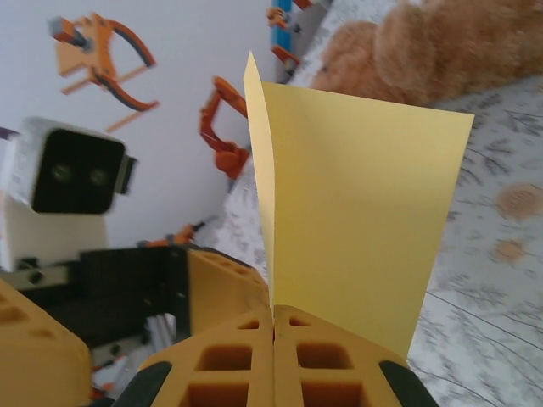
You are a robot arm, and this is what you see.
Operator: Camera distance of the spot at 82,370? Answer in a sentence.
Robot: From where the picture was taken, the spot at 82,370 is about 3.4 in away.
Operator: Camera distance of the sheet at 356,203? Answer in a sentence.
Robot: From where the picture was taken, the sheet at 356,203 is about 4.9 in away.
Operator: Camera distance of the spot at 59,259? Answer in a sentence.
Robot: From where the picture was taken, the spot at 59,259 is about 6.7 in away.
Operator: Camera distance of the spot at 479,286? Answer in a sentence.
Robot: From where the picture was taken, the spot at 479,286 is about 9.4 in away.
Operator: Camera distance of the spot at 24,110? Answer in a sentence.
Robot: From where the picture was taken, the spot at 24,110 is about 20.2 in away.
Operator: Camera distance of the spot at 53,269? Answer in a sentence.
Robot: From where the picture was taken, the spot at 53,269 is about 6.4 in away.
